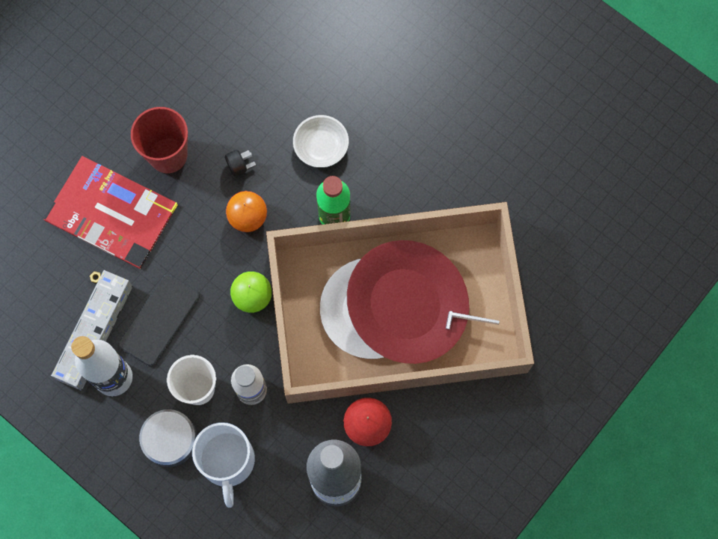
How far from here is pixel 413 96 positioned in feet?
6.909

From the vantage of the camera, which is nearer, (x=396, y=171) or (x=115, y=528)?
(x=396, y=171)

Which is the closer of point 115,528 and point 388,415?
point 388,415

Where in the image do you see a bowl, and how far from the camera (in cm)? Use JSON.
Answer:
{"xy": [320, 141], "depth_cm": 208.1}

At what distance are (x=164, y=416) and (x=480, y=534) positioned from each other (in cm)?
51.5

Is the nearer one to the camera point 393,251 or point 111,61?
point 393,251

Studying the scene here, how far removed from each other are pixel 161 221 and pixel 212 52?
0.311 metres

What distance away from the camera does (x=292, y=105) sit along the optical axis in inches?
82.76

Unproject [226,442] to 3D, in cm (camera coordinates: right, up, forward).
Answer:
(-20.4, -26.7, 194.7)

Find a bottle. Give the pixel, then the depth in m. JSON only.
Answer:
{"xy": [102, 366], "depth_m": 1.819}

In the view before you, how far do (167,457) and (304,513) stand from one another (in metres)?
0.226

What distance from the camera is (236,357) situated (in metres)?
1.987

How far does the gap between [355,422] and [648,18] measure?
155.0 cm

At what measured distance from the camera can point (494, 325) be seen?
1.997 metres

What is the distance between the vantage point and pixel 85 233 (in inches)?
80.03

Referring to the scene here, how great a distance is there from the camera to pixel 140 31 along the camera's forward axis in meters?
2.140

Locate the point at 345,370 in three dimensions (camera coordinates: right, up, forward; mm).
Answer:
(-22, -158, 1978)

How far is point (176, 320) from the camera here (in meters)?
1.995

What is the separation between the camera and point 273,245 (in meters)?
1.958
